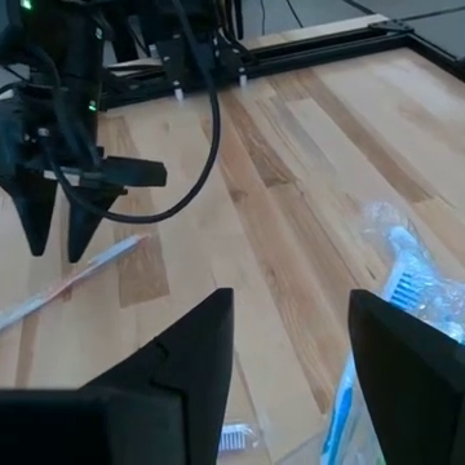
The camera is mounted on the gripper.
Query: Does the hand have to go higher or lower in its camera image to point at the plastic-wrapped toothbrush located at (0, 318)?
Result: down
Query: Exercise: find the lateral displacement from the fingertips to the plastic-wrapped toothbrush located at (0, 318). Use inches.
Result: left 9.4
